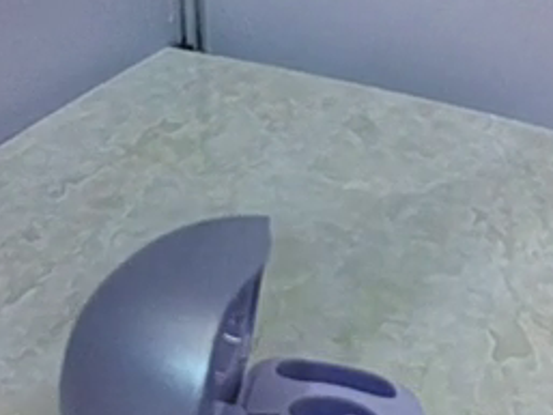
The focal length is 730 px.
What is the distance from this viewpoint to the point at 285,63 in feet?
3.024

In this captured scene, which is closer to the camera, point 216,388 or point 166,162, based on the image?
point 216,388

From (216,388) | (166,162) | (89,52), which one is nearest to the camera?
(216,388)

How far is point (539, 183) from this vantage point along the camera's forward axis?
622 mm

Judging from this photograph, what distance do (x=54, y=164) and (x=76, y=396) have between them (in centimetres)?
62.5

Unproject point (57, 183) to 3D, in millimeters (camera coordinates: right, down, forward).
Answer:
(-194, -21, 628)

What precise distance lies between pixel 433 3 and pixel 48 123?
43.4 cm

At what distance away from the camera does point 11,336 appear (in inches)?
18.32

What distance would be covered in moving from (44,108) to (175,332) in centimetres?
74.5

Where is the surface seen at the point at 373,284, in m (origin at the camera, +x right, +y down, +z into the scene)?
(0.068, 0.054, 0.509)

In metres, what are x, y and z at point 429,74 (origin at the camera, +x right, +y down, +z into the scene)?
(0.175, -0.154, 0.823)

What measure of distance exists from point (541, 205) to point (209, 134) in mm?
315

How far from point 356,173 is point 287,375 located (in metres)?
0.540

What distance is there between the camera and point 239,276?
76 millimetres

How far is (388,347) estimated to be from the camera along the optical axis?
0.457 meters

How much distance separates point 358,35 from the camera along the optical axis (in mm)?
847

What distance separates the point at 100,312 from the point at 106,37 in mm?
800

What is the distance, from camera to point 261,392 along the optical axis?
0.095m

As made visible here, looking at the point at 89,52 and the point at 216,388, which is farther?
the point at 89,52

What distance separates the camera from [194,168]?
0.648m

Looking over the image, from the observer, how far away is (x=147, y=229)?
22.41 inches

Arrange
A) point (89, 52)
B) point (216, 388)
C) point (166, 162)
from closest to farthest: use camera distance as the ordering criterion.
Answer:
1. point (216, 388)
2. point (166, 162)
3. point (89, 52)
